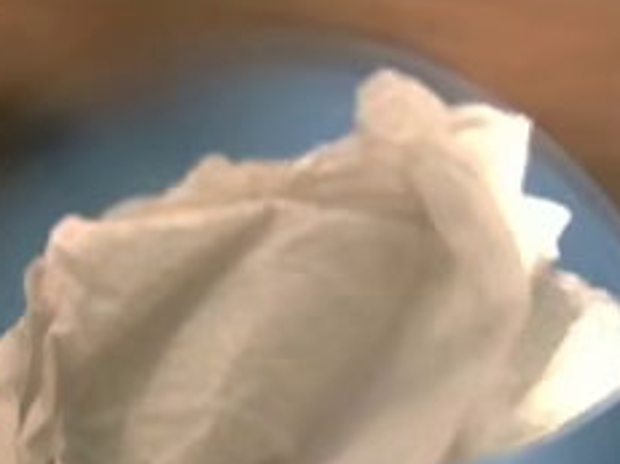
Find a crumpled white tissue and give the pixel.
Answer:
(277, 382)

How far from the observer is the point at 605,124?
1.080 ft

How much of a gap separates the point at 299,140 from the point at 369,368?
0.492ft

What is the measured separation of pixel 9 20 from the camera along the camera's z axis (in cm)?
26.5

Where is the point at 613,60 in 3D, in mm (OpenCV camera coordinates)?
(99, -57, 337)

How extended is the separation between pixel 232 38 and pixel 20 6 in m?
0.068

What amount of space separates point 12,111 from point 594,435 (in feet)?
0.625

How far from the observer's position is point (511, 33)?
0.326m

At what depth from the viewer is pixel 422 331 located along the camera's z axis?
94 millimetres

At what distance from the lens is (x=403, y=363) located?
0.092 m

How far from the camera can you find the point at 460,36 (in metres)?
0.319

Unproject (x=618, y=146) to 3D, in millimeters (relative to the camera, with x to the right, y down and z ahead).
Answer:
(99, -27, 329)

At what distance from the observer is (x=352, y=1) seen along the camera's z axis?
1.010ft

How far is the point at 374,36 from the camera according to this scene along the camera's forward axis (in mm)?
307
